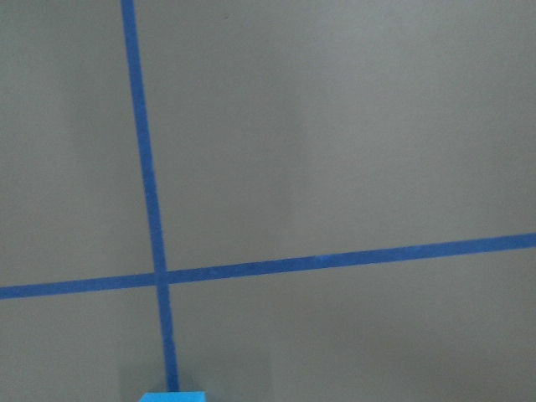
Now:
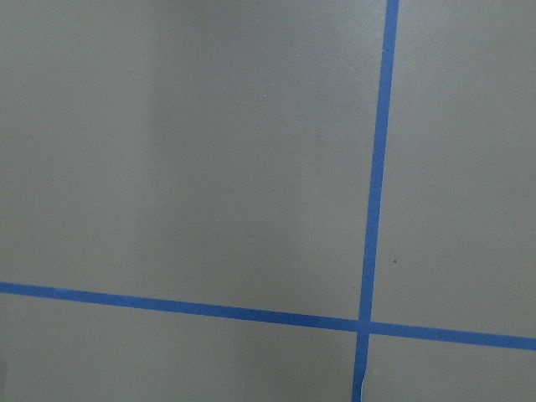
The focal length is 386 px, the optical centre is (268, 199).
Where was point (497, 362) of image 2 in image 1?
out of view
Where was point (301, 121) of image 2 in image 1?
out of view
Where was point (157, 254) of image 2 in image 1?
[436, 188]
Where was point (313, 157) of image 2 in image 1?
out of view
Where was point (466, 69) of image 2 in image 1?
out of view
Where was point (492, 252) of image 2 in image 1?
out of view
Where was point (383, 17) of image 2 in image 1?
out of view
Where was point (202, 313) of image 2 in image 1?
[507, 247]
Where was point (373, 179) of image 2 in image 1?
out of view
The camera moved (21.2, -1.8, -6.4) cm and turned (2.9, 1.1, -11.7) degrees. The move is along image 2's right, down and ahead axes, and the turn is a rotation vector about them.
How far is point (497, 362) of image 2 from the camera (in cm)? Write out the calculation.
Same point in image 1: out of view, so can't triangulate
Depth by eye ≈ 31.8 cm
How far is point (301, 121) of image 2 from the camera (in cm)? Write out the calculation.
Same point in image 1: out of view, so can't triangulate
Depth by eye ≈ 33.6 cm
